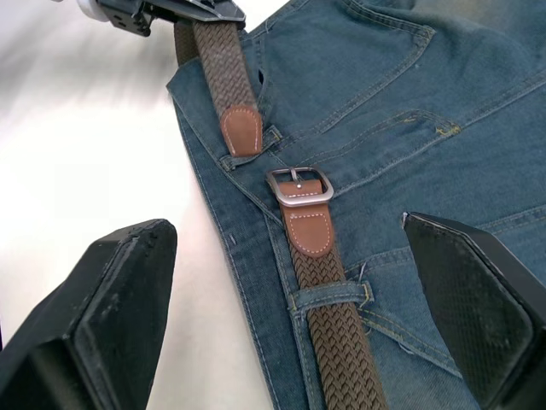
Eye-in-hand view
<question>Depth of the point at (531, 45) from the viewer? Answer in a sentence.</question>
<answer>The point at (531, 45) sits about 309 millimetres away.</answer>
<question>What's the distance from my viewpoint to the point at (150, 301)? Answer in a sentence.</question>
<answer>The depth is 77 millimetres.</answer>
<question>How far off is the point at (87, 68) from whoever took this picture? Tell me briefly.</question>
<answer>301 millimetres or so.</answer>
